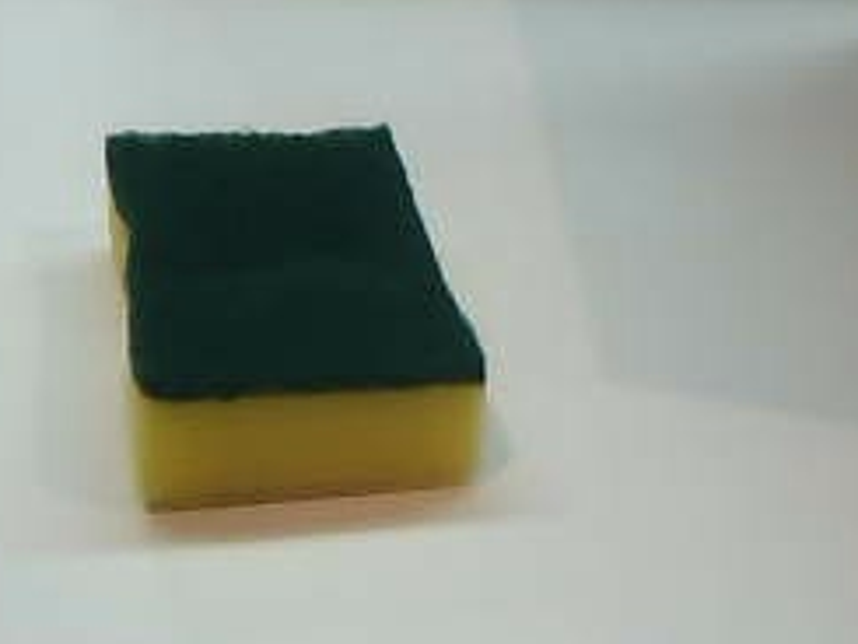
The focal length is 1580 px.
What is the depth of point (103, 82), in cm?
46.0
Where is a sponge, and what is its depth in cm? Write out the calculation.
Position in the image: (306, 358)
Edge pixels: (131, 323), (449, 294)
Apparent size = √((449 - 131)² + (323 - 294)²) = 319 px
Physical size ≈ 6.6 cm
Depth = focal length · physical size / apparent size = 1580 · 6.6 / 319 = 32.7 cm
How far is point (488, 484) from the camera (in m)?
0.327
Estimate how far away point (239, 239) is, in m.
0.349
